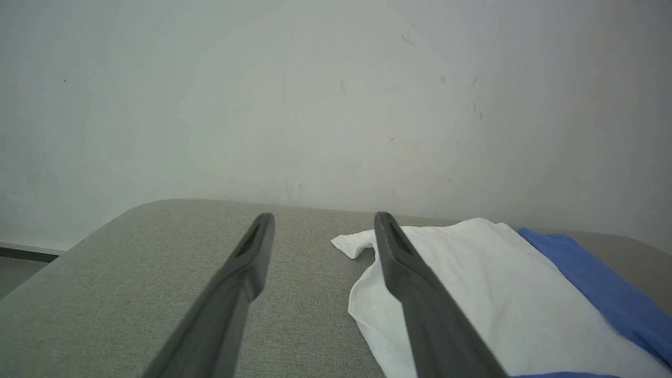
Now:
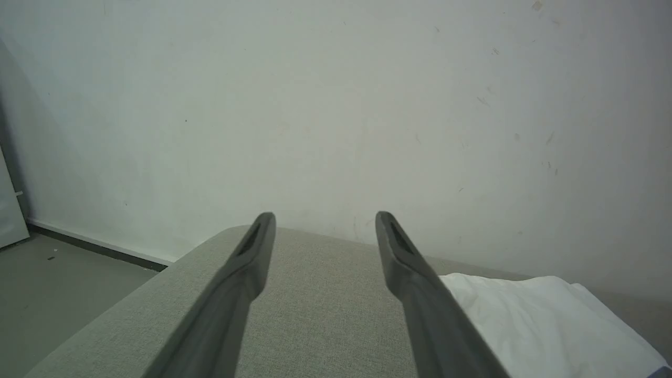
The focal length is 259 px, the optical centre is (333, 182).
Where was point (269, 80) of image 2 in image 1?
[161, 21]
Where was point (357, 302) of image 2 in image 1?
[276, 270]
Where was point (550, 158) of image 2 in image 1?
[476, 102]
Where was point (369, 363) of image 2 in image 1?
[283, 337]
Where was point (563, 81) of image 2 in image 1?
[487, 17]
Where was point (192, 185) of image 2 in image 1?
[89, 161]
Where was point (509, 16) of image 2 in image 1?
out of view
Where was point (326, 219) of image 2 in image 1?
[256, 185]
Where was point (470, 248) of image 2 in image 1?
[404, 199]
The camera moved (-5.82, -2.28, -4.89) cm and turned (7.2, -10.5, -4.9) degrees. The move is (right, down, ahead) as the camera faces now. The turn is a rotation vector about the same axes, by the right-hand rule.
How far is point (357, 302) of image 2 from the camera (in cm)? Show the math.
Same point in image 1: (276, 270)
Lens distortion: small
With the camera's turn undone = (276, 270) rotated by (-7.2, 10.5, 4.9) degrees = (314, 302)
Parallax in x = 314 - 357 = -43 px
Pixels from centre = 314 - 333 = -19 px
Depth = (focal length * move right - pixels from centre * move ahead) / parallax = (259 * (-5.82) - (-19) * (-4.89)) / (-43) = (-1507.38 - 92.91) / (-43) = -1600.29 / (-43) = 37.2 cm
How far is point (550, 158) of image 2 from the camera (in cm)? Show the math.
Same point in image 1: (476, 102)
Lens distortion: too large to triangulate
Depth ≈ 52.5 cm
